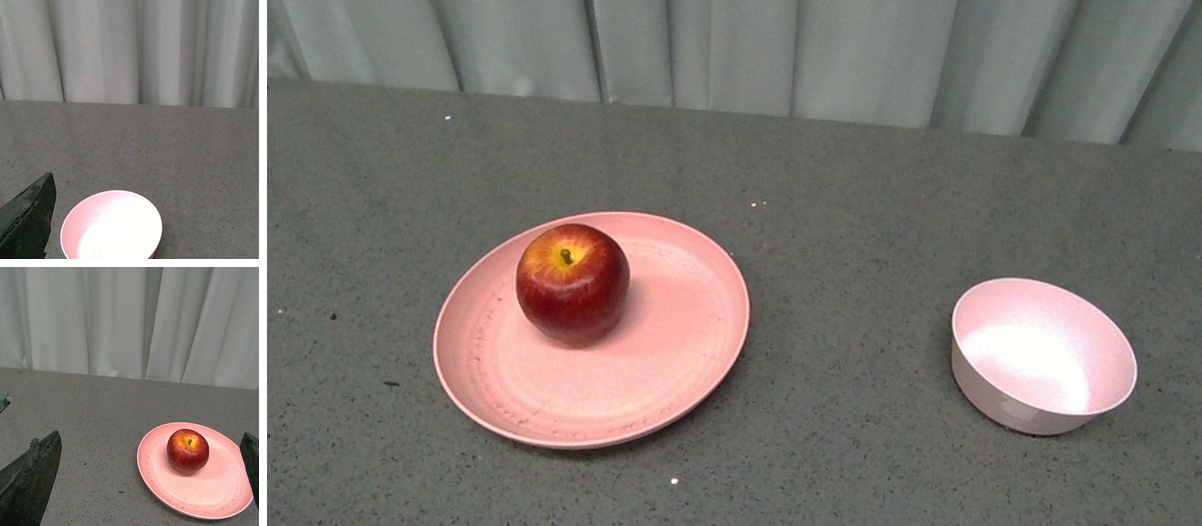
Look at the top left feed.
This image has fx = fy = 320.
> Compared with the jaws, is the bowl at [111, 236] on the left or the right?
left
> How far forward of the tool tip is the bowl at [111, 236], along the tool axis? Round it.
approx. 8 in
